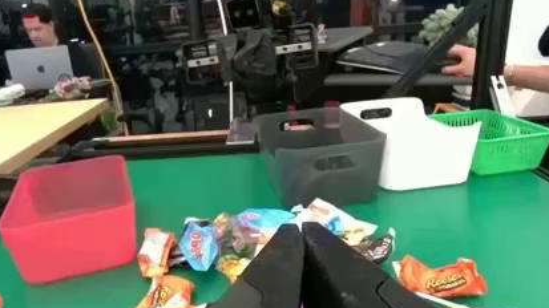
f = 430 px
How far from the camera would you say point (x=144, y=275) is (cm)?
about 39.9 cm
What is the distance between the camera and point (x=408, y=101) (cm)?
about 72.6 cm
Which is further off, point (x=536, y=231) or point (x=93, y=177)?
point (x=93, y=177)
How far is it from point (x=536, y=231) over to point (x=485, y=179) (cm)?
about 14.4 cm
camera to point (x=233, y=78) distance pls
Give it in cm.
about 54.6 cm
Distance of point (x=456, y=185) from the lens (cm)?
about 58.5 cm
